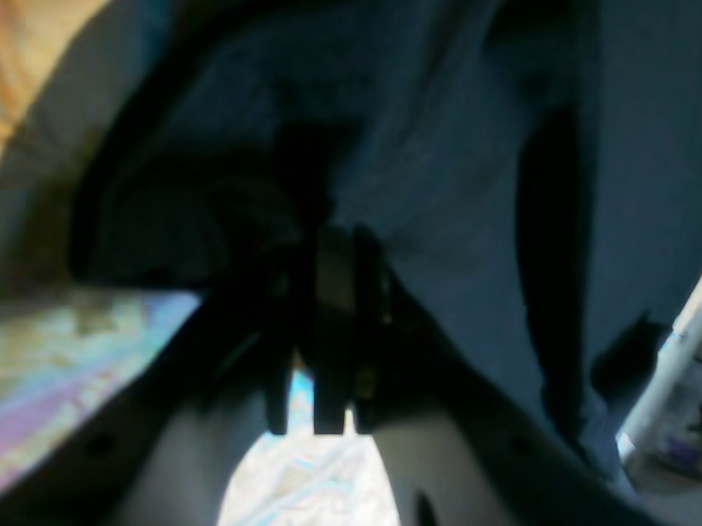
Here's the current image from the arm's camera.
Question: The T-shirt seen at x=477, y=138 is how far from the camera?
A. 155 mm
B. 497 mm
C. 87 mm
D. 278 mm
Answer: A

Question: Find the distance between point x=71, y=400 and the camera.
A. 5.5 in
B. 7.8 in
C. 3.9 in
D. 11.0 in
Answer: C

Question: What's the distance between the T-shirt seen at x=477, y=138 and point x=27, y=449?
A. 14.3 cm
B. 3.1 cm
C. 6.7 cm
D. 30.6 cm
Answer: A

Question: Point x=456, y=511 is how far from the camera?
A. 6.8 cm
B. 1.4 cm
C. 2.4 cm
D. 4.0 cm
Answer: A

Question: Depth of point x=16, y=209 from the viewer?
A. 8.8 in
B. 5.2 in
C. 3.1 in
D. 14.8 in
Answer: C

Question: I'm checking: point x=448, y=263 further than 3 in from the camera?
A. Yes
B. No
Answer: A

